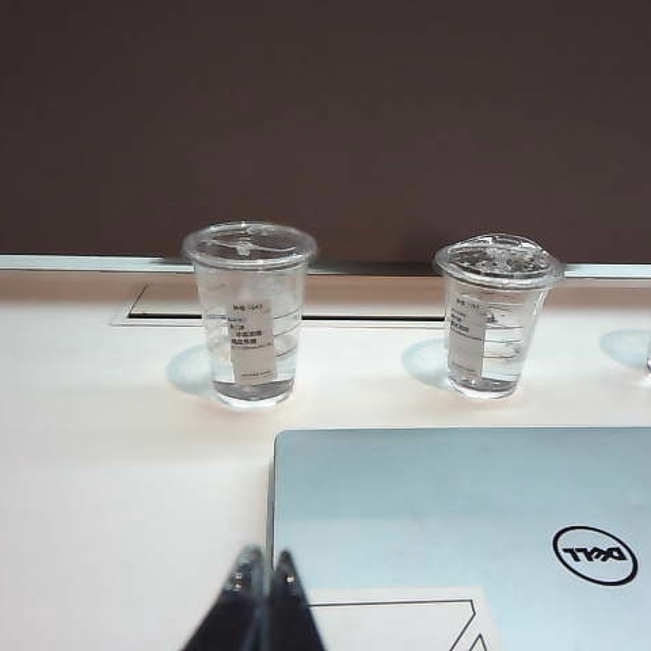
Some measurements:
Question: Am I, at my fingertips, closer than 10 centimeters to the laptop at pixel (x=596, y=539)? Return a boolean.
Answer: False

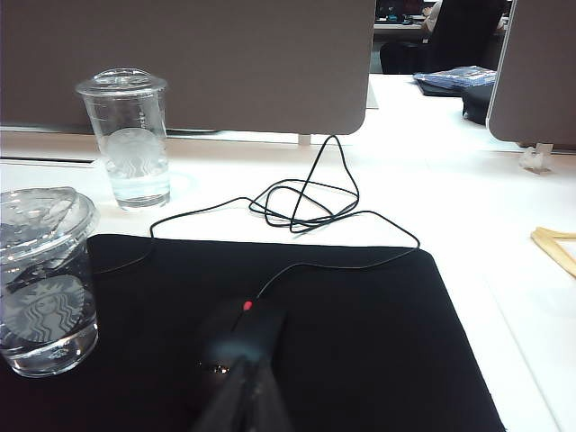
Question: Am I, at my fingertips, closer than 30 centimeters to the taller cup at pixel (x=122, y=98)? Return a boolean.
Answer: False

